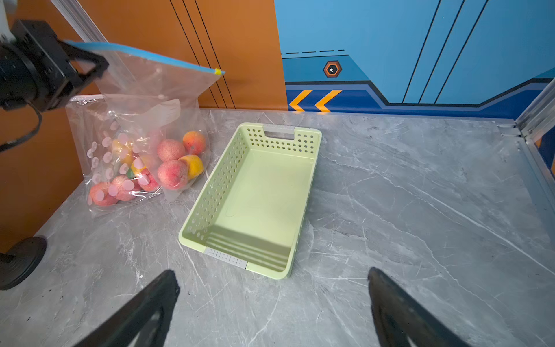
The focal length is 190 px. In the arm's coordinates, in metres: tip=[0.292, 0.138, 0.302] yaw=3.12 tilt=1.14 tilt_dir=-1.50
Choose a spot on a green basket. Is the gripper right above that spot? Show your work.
Green basket: at (243, 222)
Going straight down, the gripper lands at: (307, 319)
Offset right in the picture ≈ -0.122 m
Offset up in the picture ≈ 0.163 m
Picture right, in the arm's axes = (cos(yaw), sin(yaw)) = (cos(3.12), sin(3.12)) = (-1.000, 0.022)
Picture up, in the arm's axes = (-sin(yaw), cos(yaw)) = (-0.022, -1.000)
Move = offset right × picture right + offset up × picture up = -0.122 × (-1.000, 0.022) + 0.163 × (-0.022, -1.000) = (0.118, -0.166) m
Target = tip + move = (0.292, 0.138) + (0.118, -0.166) = (0.410, -0.028) m
Distance to move = √(0.118² + (-0.166)²) = 0.204 m
Lined up (within 0.02 m)? 0.204 ≥ 0.02, so no
